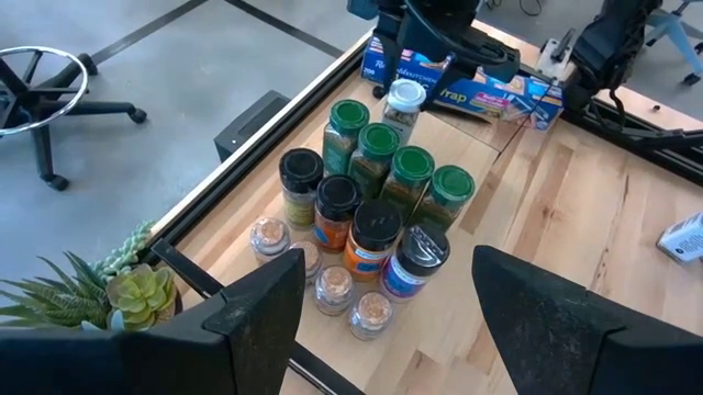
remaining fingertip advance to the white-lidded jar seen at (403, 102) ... 30.0 cm
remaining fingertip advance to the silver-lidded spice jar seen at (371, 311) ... 18.1 cm
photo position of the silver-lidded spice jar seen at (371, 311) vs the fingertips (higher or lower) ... Lower
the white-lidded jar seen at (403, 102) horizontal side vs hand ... Right
